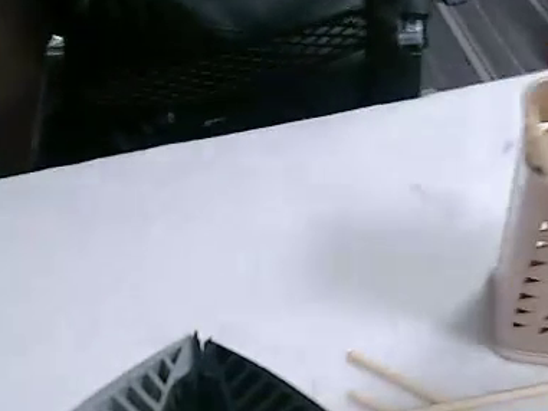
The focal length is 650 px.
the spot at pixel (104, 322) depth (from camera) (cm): 43.9
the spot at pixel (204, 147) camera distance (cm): 53.6
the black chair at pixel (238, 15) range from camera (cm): 76.5
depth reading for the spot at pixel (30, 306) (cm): 45.7
